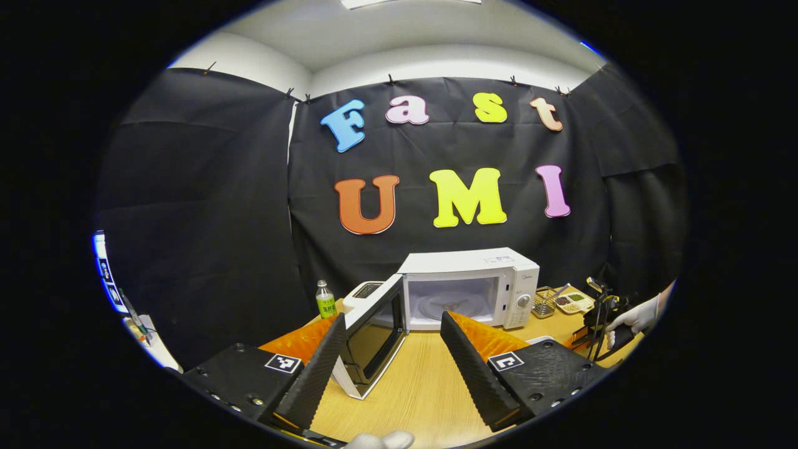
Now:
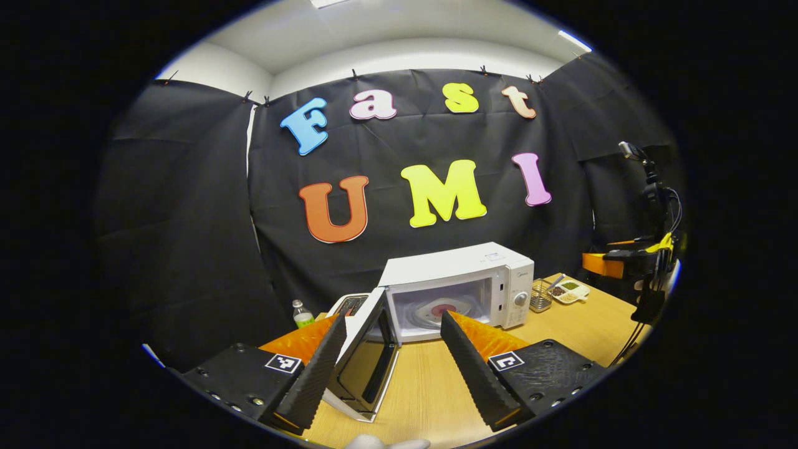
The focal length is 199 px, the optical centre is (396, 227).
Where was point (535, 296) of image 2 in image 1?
[540, 303]
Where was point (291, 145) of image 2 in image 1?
[330, 142]
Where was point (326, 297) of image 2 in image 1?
[348, 282]
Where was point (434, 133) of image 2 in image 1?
[463, 141]
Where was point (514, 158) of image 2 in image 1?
[537, 170]
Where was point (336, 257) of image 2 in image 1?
[362, 248]
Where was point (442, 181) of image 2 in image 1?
[467, 186]
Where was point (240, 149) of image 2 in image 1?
[282, 142]
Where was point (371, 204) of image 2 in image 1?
[399, 202]
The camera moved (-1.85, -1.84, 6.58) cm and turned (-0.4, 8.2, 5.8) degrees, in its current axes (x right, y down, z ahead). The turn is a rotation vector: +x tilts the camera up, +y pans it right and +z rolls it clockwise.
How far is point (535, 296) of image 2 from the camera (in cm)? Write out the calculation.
Same point in image 1: (540, 303)
Lens distortion: too large to triangulate
Depth by eye ≈ 48.4 cm
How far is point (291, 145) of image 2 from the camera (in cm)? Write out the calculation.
Same point in image 1: (330, 142)
Lens distortion: too large to triangulate
Depth by eye ≈ 78.7 cm
